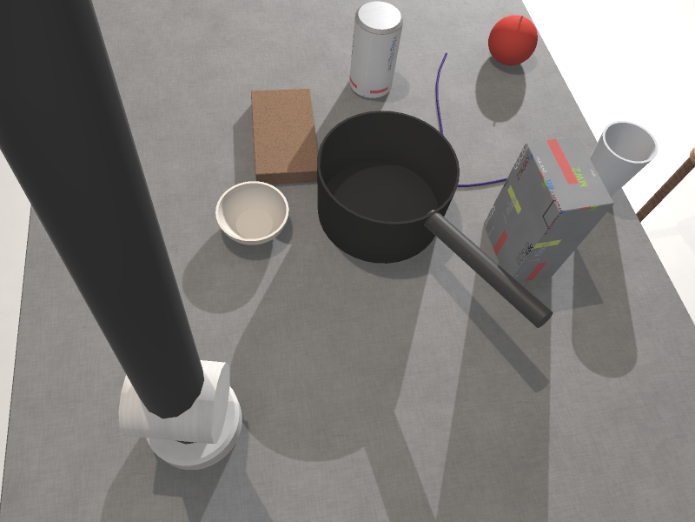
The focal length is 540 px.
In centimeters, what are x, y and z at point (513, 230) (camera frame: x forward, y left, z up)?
(64.1, -19.7, 3.7)

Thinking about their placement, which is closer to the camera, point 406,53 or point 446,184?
point 446,184

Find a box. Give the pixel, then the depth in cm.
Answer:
(546, 208), 56.4 cm

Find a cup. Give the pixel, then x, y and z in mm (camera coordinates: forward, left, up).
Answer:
(627, 147), at (716, -371, 150)

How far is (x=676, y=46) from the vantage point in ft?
7.748

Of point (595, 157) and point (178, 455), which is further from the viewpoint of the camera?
point (595, 157)

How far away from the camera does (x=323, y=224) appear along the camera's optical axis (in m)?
0.688

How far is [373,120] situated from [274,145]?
0.462ft

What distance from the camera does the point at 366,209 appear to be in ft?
2.355

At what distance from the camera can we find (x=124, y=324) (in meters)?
0.333

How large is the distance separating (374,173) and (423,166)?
6.7 cm

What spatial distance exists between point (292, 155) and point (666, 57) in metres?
2.270

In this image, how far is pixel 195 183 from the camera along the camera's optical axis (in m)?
0.725

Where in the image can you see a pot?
[400, 188]

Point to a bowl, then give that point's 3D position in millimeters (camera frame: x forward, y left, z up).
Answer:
(252, 212), at (703, 124, 63)

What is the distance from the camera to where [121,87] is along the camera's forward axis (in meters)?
0.800

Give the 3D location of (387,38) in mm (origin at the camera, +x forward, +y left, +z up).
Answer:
(727, -54, 298)

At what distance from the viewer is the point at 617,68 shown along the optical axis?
7.438 feet

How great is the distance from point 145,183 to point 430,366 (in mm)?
423

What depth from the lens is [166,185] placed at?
720mm

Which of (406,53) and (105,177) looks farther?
(406,53)
